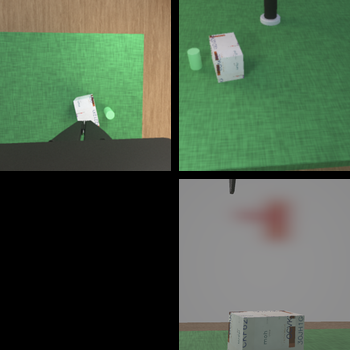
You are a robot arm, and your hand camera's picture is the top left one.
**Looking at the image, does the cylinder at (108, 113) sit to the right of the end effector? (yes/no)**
yes

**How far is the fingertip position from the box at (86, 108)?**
about 10.4 in

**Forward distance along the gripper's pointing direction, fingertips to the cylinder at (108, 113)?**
about 11.4 in

